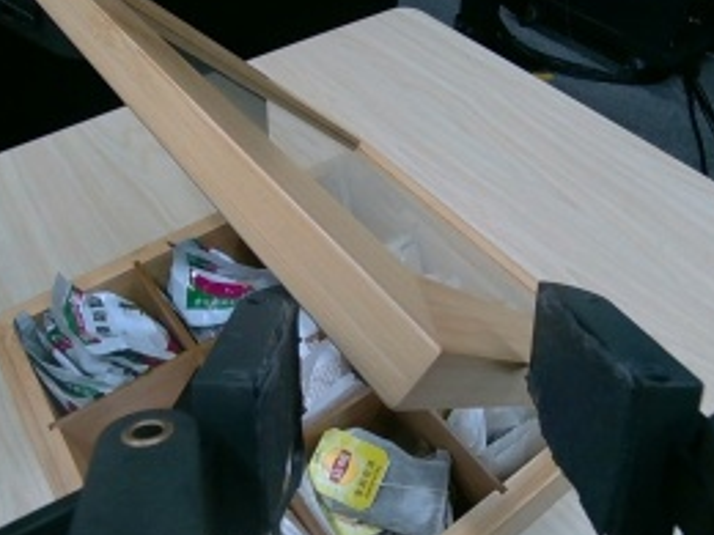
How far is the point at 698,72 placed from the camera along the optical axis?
1.715 meters

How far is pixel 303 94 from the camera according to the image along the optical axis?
56.7cm

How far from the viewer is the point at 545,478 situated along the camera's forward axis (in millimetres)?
244

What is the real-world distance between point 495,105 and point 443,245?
269 millimetres

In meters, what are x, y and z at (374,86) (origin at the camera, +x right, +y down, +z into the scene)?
(0.017, -0.173, 0.576)

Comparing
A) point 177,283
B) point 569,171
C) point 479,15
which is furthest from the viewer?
point 479,15

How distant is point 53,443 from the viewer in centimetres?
25.8

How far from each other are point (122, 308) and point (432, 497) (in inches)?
7.18

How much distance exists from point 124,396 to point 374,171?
0.646 ft

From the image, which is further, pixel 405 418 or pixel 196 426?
pixel 405 418

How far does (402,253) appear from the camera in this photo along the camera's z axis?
1.098ft

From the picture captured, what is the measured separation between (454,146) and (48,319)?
0.344 meters

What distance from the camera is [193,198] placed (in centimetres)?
47.2

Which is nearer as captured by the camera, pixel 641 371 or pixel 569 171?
pixel 641 371

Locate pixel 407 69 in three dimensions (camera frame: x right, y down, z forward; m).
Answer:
(0.051, -0.195, 0.595)

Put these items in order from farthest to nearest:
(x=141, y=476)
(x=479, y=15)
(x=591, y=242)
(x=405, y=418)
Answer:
(x=479, y=15) > (x=591, y=242) > (x=405, y=418) > (x=141, y=476)

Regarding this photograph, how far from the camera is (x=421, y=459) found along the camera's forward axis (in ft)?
0.867

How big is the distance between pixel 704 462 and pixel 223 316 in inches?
10.98

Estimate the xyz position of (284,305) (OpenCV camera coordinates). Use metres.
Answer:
(-0.011, 0.006, 0.092)

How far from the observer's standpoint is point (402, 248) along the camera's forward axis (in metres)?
0.335

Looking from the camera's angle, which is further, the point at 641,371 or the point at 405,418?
the point at 405,418

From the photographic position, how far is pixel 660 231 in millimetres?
445

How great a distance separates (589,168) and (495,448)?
0.311 metres
